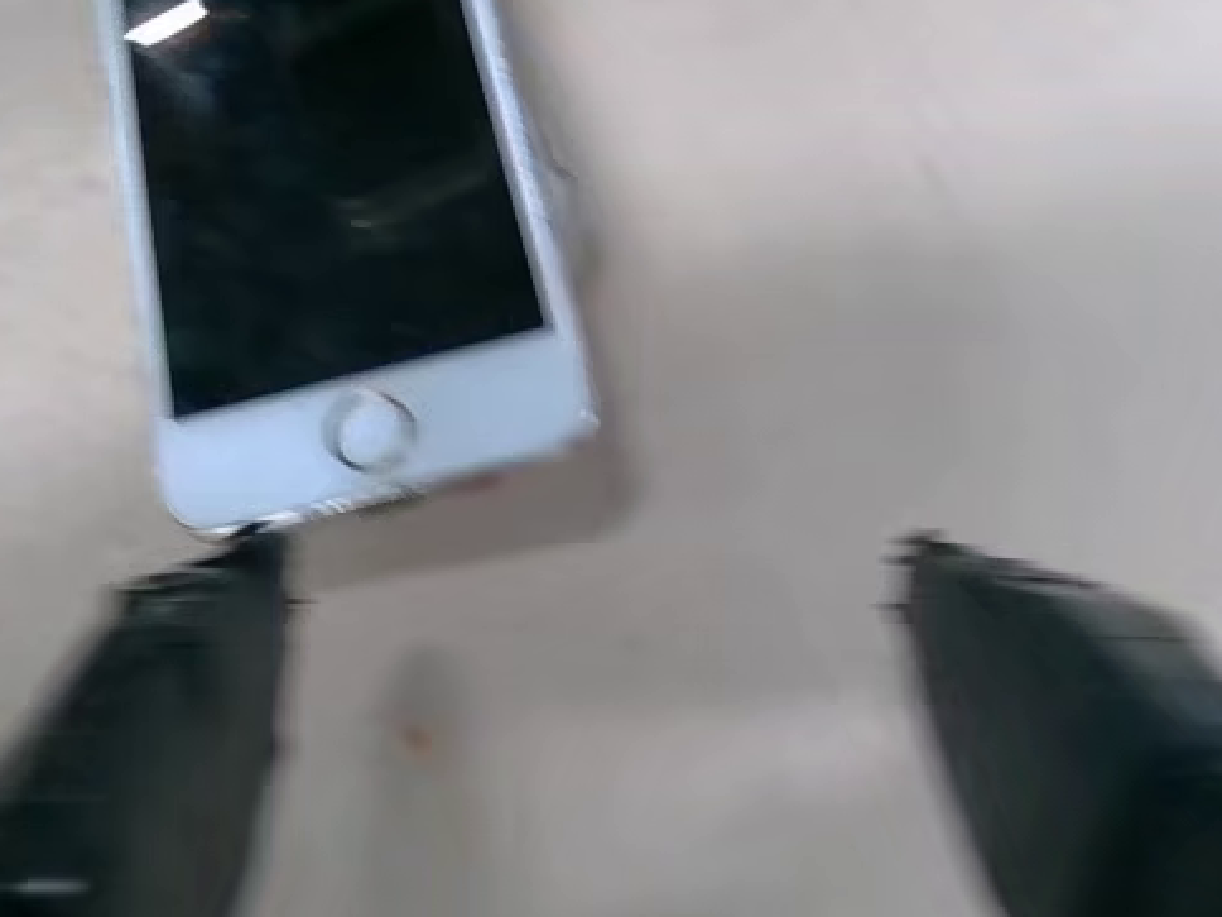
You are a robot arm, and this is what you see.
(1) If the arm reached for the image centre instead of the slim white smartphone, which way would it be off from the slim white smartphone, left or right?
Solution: right
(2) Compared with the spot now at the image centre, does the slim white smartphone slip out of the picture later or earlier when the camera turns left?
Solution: later
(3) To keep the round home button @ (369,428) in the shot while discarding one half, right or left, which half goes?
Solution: right
